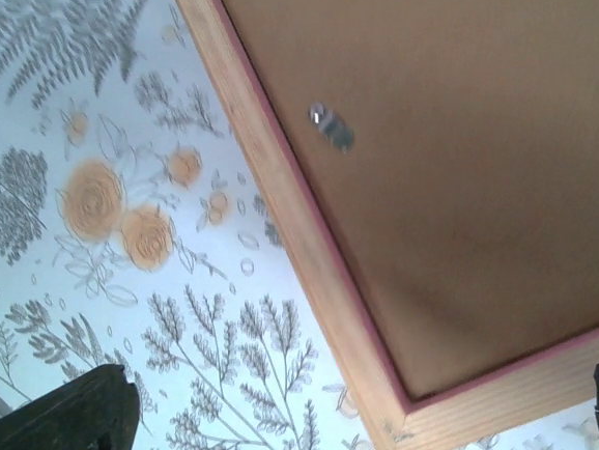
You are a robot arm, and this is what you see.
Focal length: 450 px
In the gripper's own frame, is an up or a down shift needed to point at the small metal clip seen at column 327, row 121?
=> up
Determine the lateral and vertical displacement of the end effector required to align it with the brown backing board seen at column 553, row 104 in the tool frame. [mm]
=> right by 67mm, then up by 46mm
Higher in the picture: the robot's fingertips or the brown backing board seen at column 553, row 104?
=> the brown backing board seen at column 553, row 104
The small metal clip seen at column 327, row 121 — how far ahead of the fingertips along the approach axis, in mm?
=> around 102mm
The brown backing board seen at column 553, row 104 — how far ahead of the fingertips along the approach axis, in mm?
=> around 80mm
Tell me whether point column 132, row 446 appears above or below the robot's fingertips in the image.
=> below
